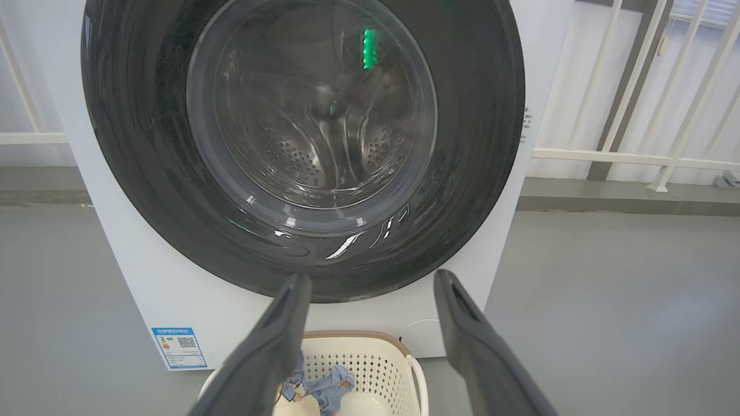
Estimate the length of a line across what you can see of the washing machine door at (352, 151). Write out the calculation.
Actual size ≈ 45.7 cm
Opposite edges: (102, 151), (516, 151)
Size in pixels = 516 - 102 = 414 px
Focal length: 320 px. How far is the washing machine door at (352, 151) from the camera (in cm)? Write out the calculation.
Depth = focal length · actual size / size in pixels = 320 · 45.7 / 414 = 35.3 cm
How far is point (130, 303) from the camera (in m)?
0.70
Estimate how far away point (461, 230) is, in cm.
41.1
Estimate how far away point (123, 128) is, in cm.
33.2
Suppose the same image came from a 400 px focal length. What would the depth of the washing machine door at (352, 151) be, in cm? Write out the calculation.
Depth = focal length · actual size / size in pixels = 400 · 45.7 / 414 = 44.2 cm
